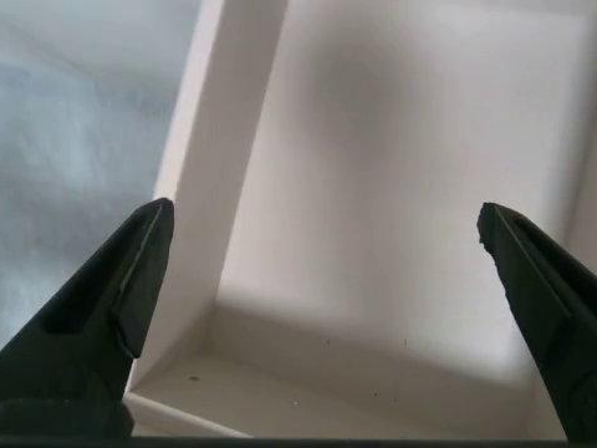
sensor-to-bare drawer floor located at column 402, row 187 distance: 41.1 cm
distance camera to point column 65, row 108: 88.6 cm
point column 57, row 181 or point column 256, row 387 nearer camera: point column 256, row 387
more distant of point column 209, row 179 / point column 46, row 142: point column 46, row 142
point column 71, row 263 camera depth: 86.7 cm
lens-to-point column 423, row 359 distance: 39.4 cm
